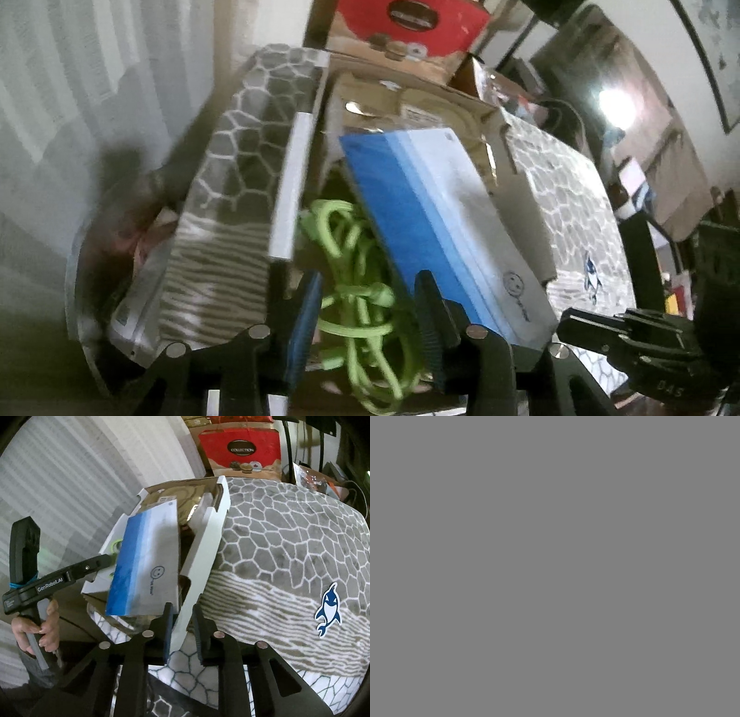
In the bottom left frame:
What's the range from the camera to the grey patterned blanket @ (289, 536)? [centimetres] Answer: 15.8 cm
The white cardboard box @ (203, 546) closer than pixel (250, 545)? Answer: Yes
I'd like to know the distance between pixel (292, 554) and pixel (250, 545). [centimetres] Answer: 6.3 cm
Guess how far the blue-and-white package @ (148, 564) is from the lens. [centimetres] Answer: 15.9 cm
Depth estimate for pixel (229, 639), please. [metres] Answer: 0.071 m
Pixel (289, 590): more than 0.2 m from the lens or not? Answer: No
